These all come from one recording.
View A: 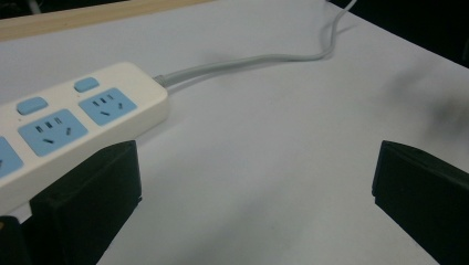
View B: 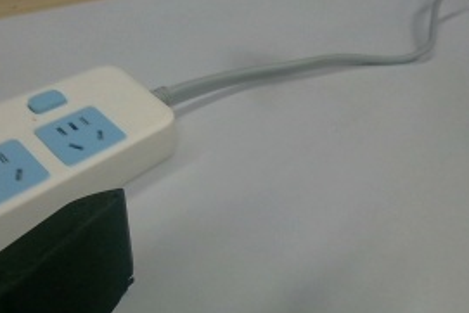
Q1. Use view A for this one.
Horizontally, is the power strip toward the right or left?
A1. Left

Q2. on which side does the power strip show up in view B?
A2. Left

